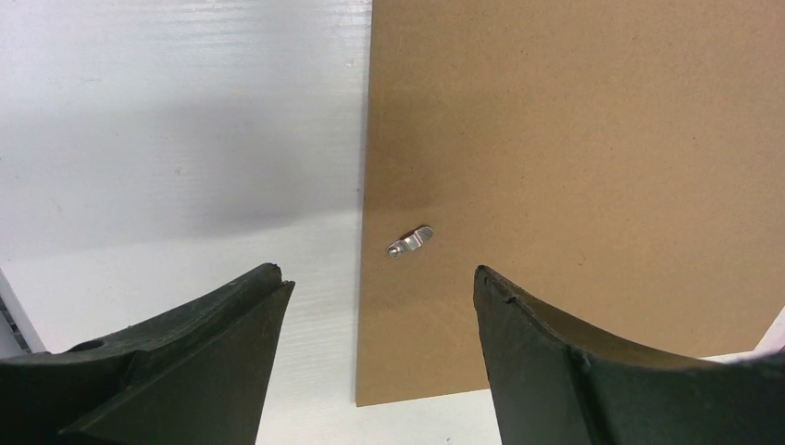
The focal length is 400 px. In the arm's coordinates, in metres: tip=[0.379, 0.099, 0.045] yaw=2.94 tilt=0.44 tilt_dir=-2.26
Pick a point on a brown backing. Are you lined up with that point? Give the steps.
Brown backing: pixel (576, 120)
Where the gripper would land: (362, 228)
Offset right in the image ≈ 0.097 m
Offset up in the image ≈ 0.044 m
Image right, in the arm's axes = (cos(yaw), sin(yaw)) = (cos(2.94), sin(2.94)) = (-0.980, 0.200)
Image up, in the arm's axes = (-sin(yaw), cos(yaw)) = (-0.200, -0.980)
Move = offset right × image right + offset up × image up = 0.097 × (-0.980, 0.200) + 0.044 × (-0.200, -0.980) = (-0.104, -0.024) m
Target = tip + move = (0.379, 0.099) + (-0.104, -0.024) = (0.275, 0.075) m
Length of the move = √((-0.104)² + (-0.024)²) = 0.107 m
Lined up (within 0.02 m)? 0.107 ≥ 0.02, so no
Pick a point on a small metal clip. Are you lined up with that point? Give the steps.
Small metal clip: pixel (410, 243)
Where the gripper would land: (362, 228)
Offset right in the image ≈ 0.022 m
Offset up in the image ≈ -0.010 m
Image right, in the arm's axes = (cos(yaw), sin(yaw)) = (cos(2.94), sin(2.94)) = (-0.980, 0.200)
Image up, in the arm's axes = (-sin(yaw), cos(yaw)) = (-0.200, -0.980)
Move = offset right × image right + offset up × image up = 0.022 × (-0.980, 0.200) + (-0.010) × (-0.200, -0.980) = (-0.020, 0.014) m
Target = tip + move = (0.379, 0.099) + (-0.020, 0.014) = (0.359, 0.113) m
Length of the move = √((-0.020)² + 0.014²) = 0.024 m
Lined up (within 0.02 m)? 0.024 ≥ 0.02, so no
